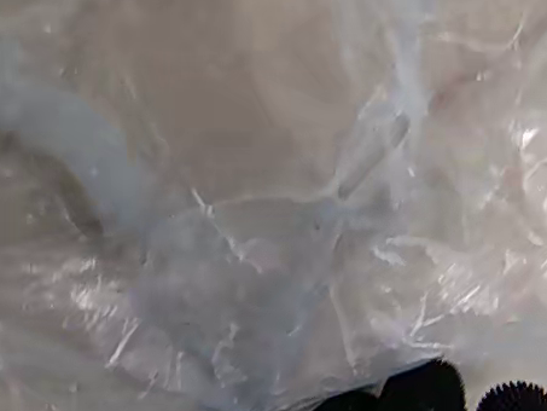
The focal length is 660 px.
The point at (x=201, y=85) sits 0.103 m from the camera.
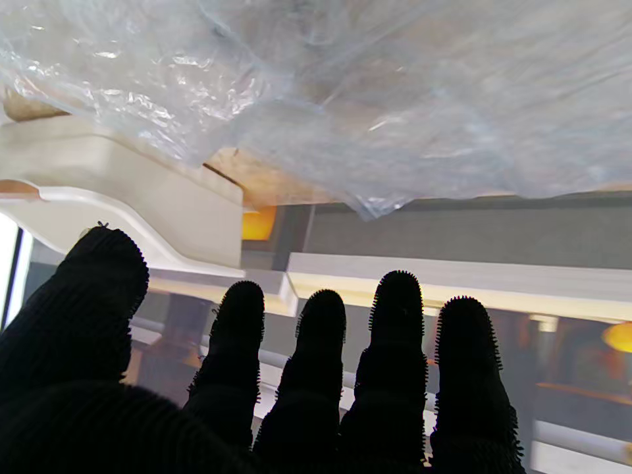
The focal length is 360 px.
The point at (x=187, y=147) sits 0.338 m from the camera.
